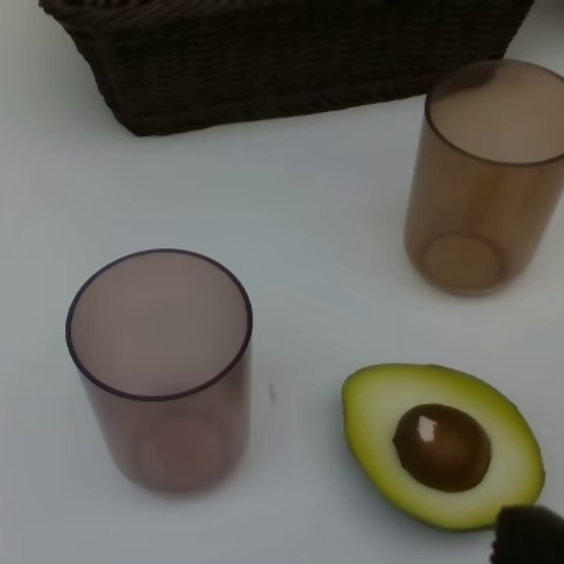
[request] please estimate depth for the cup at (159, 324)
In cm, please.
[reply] The cup at (159, 324) sits about 37.2 centimeters away.
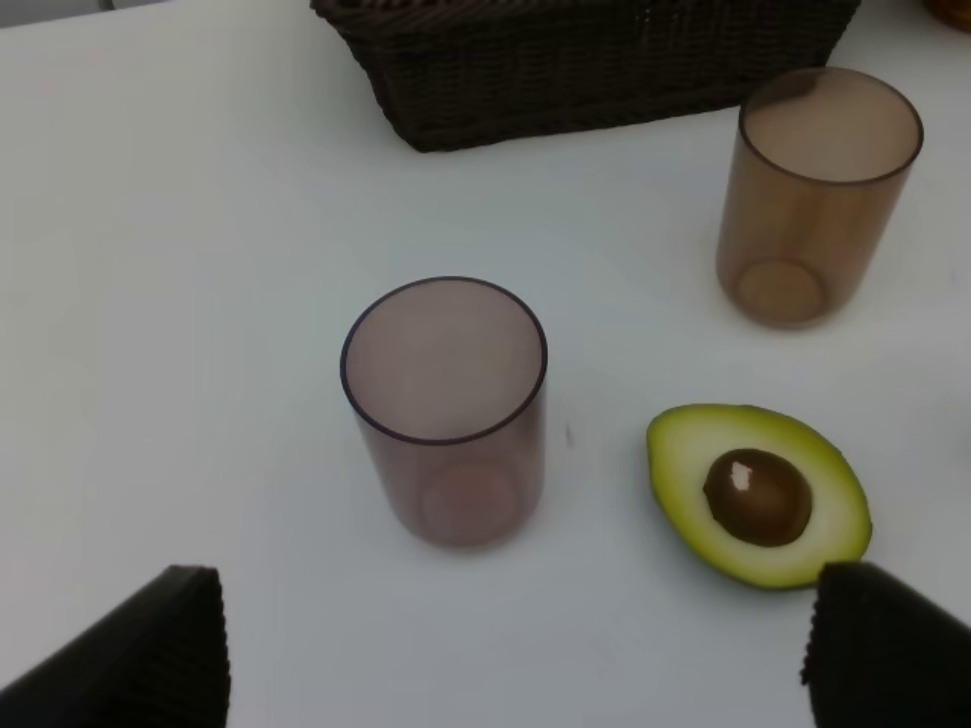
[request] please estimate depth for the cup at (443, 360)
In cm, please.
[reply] The cup at (443, 360) sits about 37.3 centimeters away.
